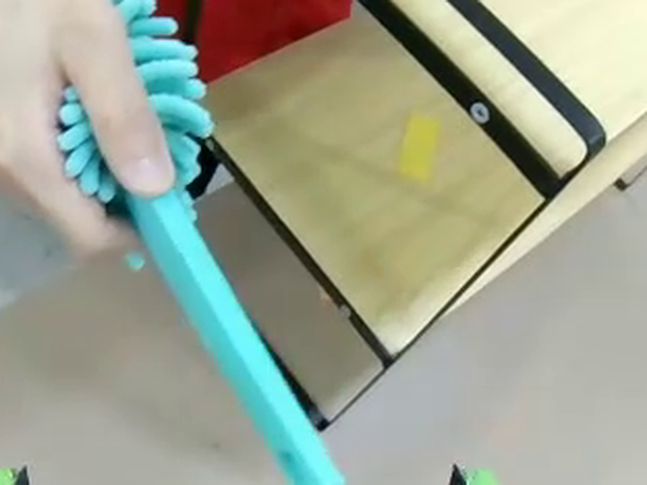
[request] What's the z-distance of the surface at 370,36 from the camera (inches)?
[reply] 19.6 in
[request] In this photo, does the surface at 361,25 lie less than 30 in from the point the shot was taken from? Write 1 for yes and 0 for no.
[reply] 1
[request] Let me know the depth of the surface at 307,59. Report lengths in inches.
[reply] 18.7 in
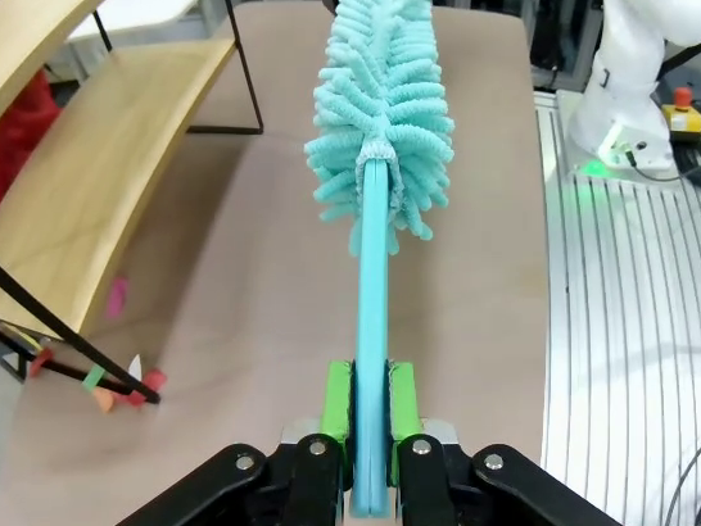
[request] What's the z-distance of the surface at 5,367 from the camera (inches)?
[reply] 44.4 in
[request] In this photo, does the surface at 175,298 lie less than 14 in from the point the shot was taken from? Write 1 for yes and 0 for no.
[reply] 0
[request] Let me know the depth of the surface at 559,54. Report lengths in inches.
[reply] 69.7 in
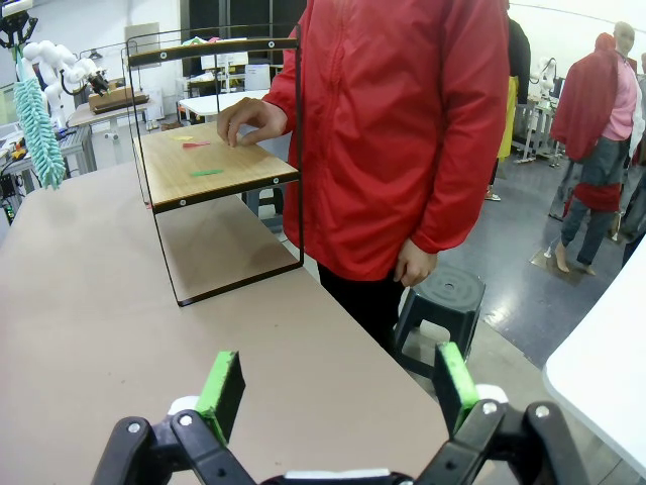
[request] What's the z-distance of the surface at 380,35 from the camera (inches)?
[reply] 18.1 in
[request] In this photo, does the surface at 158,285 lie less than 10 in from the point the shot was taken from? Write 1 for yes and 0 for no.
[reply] 0
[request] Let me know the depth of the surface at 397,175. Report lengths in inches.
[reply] 21.8 in
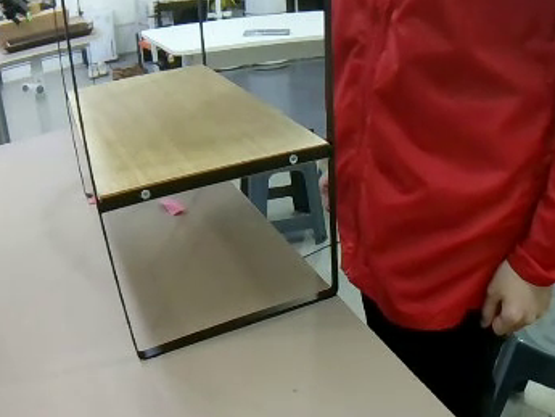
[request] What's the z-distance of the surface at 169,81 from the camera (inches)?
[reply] 29.8 in
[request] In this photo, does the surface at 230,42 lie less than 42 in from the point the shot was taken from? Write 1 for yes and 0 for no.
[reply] 0
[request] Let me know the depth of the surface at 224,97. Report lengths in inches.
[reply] 26.0 in
